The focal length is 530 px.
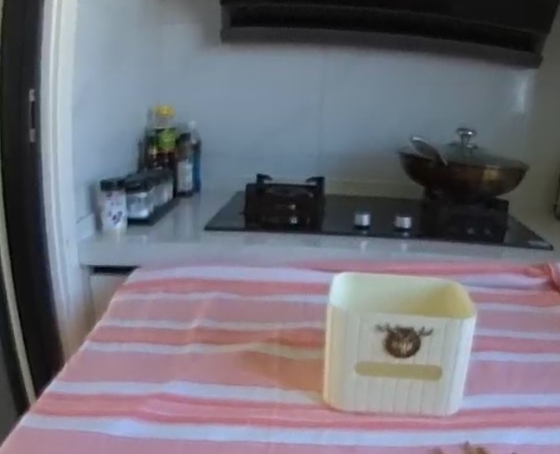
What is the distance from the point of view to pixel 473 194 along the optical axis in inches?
45.25

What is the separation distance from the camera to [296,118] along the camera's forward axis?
1.52 metres

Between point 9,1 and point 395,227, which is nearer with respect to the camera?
point 9,1

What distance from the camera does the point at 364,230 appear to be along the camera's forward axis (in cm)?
111.1

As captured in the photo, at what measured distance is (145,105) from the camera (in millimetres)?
1427

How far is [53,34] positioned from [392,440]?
0.87 metres

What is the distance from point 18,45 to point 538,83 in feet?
4.43

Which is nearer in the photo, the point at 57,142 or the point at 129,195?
the point at 57,142

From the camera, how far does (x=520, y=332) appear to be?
762 millimetres

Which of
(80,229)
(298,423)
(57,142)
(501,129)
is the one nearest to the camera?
(298,423)

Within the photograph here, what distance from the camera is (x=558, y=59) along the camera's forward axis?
1.40 meters

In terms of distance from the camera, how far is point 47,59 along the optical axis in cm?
88.7

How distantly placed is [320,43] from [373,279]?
94.7cm

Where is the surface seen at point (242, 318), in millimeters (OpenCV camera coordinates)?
(-58, 138, 807)

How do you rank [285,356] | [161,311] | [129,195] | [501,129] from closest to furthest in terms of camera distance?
[285,356], [161,311], [129,195], [501,129]

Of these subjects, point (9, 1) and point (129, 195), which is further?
point (129, 195)

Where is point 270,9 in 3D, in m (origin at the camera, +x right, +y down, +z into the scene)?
(-0.041, -0.578, 1.333)

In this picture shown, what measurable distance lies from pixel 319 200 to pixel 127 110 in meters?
0.54

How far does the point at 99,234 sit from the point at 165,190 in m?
0.26

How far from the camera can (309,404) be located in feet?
1.90

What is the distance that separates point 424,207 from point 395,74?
413mm

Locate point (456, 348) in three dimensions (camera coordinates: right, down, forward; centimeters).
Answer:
(18.5, 12.5, 52.9)

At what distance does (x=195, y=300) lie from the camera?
0.88m
